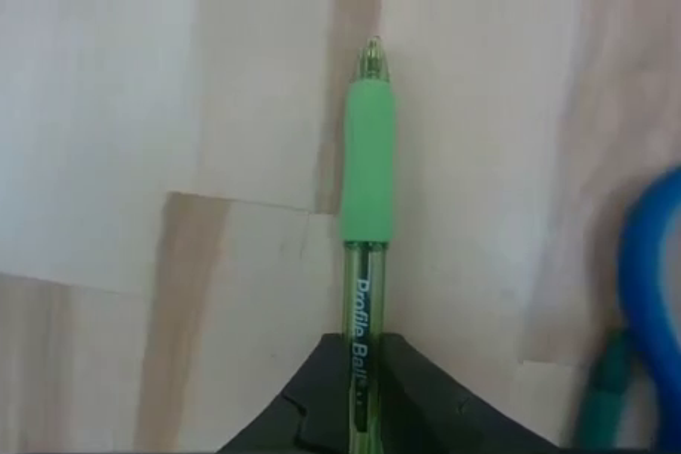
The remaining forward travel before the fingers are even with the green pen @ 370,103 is 8 millimetres.
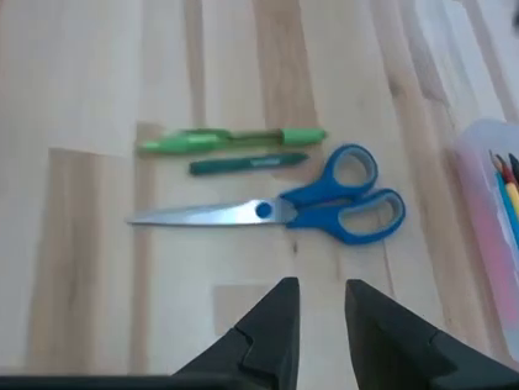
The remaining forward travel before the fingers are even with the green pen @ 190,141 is 155 millimetres.
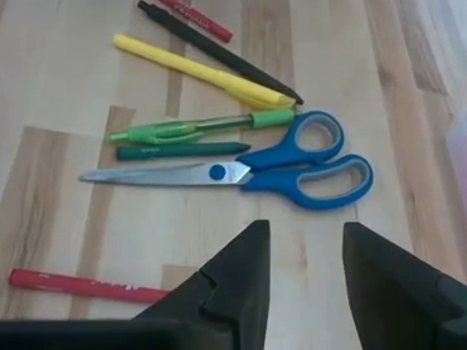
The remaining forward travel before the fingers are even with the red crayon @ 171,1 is 254 millimetres.
